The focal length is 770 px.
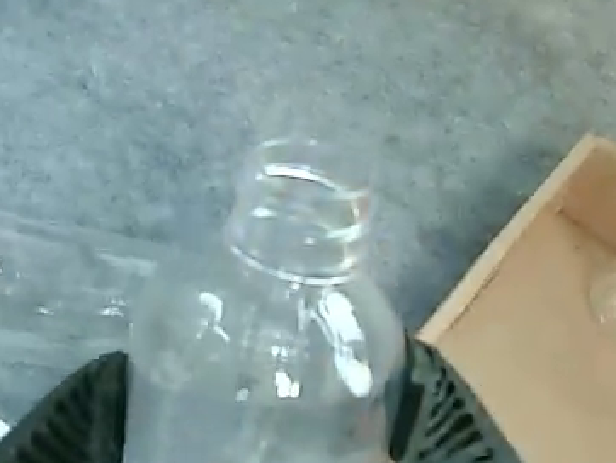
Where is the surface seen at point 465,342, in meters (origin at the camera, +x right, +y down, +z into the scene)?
(0.057, 0.040, 0.280)

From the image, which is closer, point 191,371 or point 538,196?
point 191,371

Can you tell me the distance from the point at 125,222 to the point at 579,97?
0.23 meters

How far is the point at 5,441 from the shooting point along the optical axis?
9.6cm

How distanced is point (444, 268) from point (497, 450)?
0.20m

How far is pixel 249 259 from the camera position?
150 mm

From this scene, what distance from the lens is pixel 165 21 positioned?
13.49 inches

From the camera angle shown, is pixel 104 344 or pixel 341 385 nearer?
pixel 341 385

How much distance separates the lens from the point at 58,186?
279mm

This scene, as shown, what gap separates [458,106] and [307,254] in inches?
8.91

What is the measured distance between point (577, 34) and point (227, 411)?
0.34 metres

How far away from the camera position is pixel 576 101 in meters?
0.38

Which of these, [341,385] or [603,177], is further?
[603,177]

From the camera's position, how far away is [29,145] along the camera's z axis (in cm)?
28.7

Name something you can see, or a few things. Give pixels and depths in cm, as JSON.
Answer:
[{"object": "open-mouthed bottle", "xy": [290, 291], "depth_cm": 14.7}]

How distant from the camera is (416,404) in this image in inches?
4.73

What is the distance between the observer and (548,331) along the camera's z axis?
29.2 centimetres

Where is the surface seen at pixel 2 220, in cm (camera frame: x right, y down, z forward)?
(-10.7, -0.4, 26.5)
